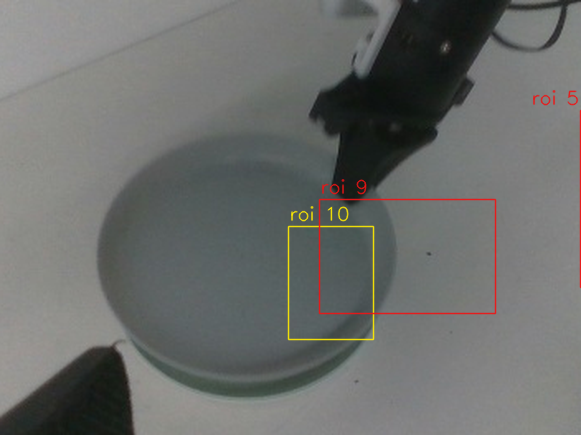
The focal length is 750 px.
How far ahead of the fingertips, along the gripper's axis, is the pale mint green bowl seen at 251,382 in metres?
Approx. 0.303 metres.
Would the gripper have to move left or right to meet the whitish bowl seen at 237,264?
Left, I think.
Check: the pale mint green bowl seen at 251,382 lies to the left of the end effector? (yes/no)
yes
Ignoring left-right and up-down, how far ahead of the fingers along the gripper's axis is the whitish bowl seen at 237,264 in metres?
Roughly 0.364 metres ahead of the tips.
